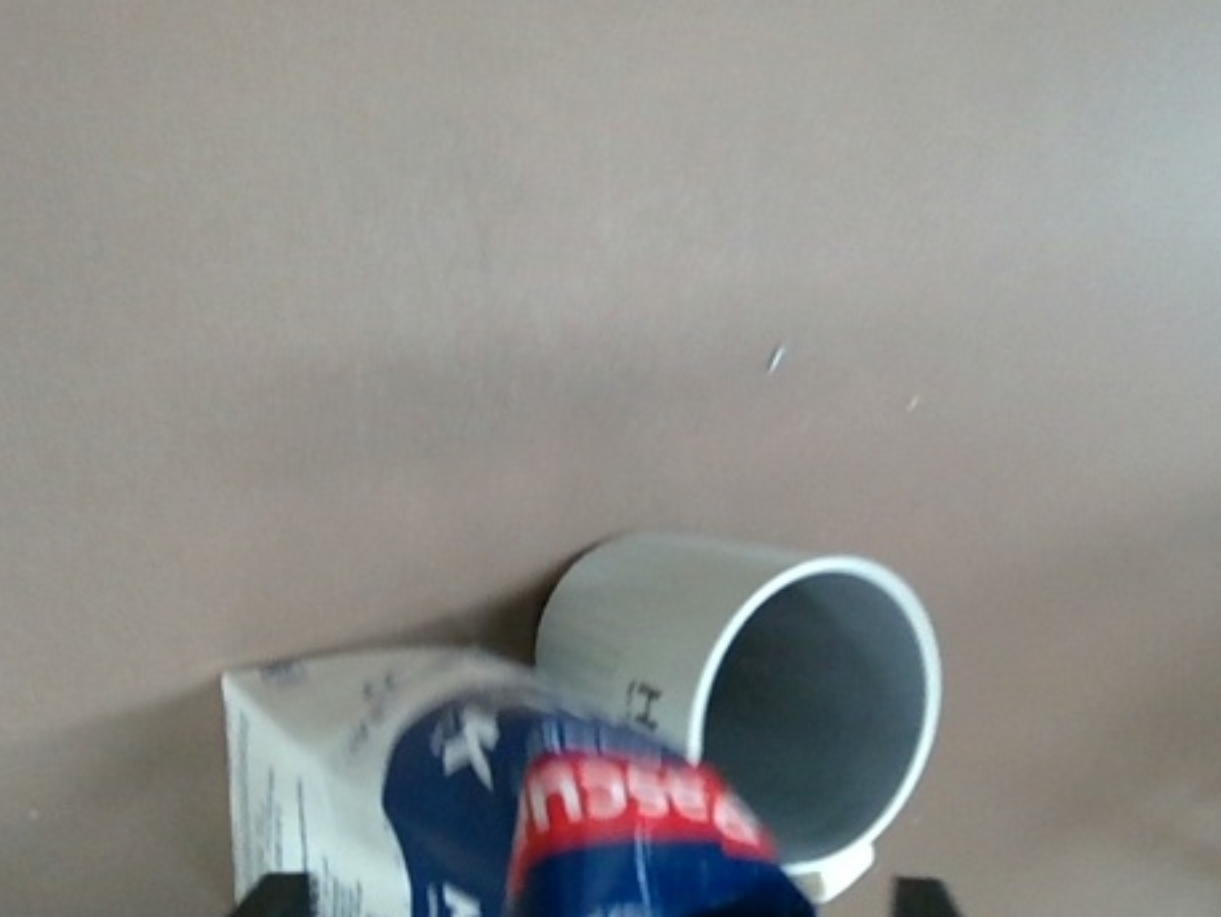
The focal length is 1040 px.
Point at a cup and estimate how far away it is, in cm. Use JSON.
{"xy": [785, 667], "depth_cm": 32.6}
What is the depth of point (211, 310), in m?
0.267
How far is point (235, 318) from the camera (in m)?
0.270
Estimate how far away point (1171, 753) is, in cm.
51.6
